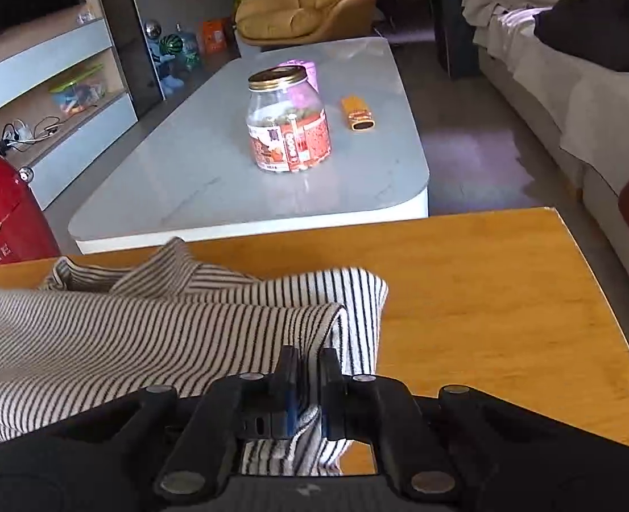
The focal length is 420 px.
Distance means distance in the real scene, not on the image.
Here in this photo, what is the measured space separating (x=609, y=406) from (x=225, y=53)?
453.0 centimetres

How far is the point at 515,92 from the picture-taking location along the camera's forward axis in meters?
1.455

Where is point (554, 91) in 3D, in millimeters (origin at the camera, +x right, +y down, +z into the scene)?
(696, -475, 1020)

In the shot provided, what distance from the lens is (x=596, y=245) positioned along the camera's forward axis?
2.985 feet

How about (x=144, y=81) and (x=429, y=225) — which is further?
(x=144, y=81)

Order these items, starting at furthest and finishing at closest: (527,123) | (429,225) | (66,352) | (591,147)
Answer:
1. (527,123)
2. (591,147)
3. (429,225)
4. (66,352)

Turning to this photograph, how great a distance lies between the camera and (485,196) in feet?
3.997

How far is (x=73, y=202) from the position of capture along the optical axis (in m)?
1.799

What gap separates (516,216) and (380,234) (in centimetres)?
9.4

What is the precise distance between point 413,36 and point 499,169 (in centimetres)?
245.4

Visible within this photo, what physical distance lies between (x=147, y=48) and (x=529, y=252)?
3.156 meters

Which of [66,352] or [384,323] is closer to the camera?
[66,352]

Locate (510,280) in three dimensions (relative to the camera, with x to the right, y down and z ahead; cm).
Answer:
(11.0, 1.4, 22.0)

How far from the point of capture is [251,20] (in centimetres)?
211.8

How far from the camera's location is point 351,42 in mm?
1374

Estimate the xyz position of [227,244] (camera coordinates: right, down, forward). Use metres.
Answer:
(-0.062, -0.008, 0.297)

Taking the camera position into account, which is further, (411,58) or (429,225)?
(411,58)

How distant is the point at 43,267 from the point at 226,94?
880 millimetres

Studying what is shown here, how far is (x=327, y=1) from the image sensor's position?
1.858m

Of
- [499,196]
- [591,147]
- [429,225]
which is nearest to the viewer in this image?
[429,225]

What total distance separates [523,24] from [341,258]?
1.480 metres

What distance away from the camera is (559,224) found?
0.813ft

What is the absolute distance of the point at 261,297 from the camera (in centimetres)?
18.5
